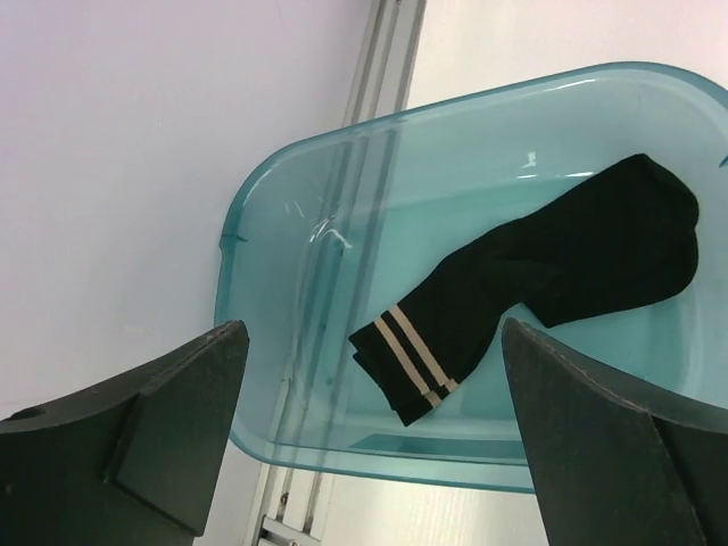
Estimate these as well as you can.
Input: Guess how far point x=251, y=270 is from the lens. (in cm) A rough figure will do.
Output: Around 39 centimetres
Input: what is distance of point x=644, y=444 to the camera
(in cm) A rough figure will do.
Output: Around 7 centimetres
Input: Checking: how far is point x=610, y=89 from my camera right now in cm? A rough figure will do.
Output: Around 28 centimetres
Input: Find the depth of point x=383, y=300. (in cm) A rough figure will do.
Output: Around 39 centimetres
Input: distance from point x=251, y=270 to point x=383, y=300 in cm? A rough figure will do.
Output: Around 12 centimetres
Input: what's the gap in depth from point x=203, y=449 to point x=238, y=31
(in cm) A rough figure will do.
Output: Around 25 centimetres
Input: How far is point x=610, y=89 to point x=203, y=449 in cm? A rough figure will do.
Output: Around 30 centimetres
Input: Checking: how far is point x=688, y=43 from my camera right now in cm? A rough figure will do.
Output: Around 34 centimetres
